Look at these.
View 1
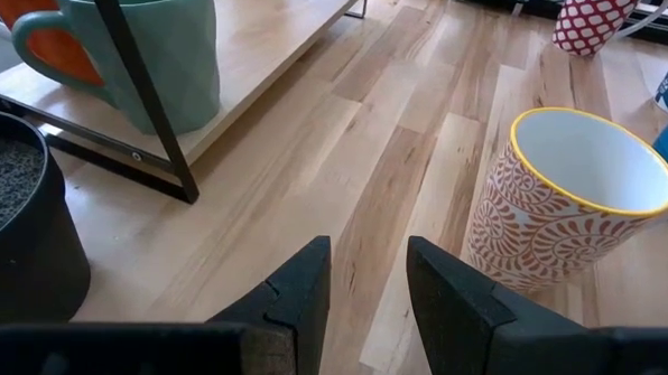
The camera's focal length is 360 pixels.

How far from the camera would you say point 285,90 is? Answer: About 0.399 meters
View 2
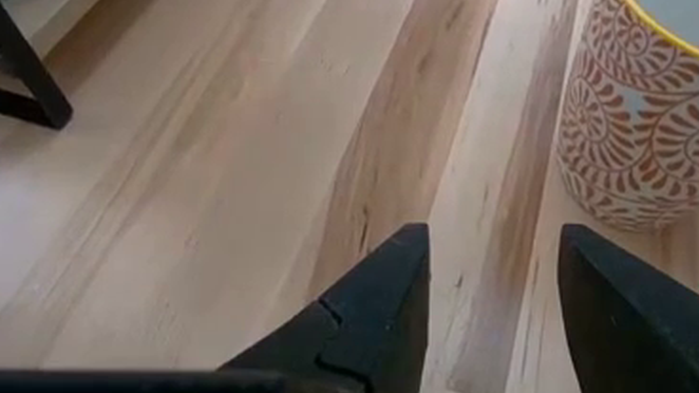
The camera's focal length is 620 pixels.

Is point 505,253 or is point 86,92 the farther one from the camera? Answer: Point 86,92
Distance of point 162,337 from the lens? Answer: About 0.231 meters
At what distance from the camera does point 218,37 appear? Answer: About 0.311 meters
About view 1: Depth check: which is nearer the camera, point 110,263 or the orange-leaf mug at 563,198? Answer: The orange-leaf mug at 563,198
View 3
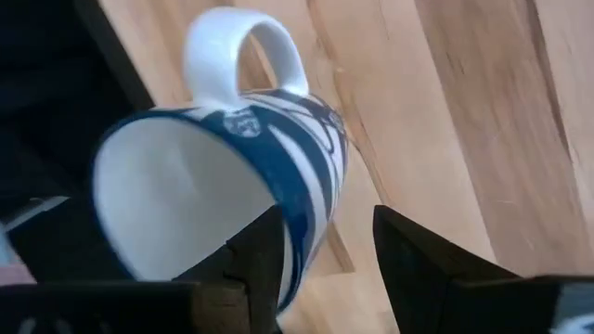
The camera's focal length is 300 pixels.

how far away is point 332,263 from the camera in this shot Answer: About 0.226 meters
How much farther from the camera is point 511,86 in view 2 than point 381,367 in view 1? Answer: 0.081 meters
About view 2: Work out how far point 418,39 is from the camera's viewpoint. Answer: About 0.312 meters
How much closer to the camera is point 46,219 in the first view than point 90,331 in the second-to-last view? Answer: 0.052 meters
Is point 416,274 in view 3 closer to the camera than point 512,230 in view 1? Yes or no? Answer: Yes
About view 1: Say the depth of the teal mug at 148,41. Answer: About 0.214 meters
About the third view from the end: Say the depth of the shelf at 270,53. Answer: About 0.362 meters
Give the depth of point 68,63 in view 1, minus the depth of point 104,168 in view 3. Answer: 0.162 meters
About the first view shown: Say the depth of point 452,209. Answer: About 0.301 meters
